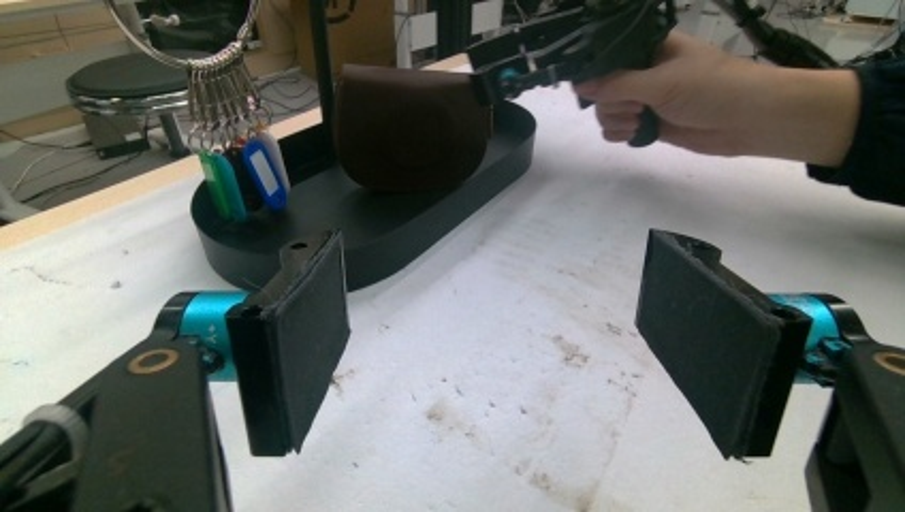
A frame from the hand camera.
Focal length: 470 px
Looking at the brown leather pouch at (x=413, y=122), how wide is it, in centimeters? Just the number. 10.4
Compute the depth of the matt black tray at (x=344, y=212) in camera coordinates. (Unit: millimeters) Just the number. 332
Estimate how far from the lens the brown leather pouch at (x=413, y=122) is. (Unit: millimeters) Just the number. 311
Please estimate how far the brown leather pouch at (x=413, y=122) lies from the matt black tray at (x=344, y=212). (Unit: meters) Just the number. 0.080
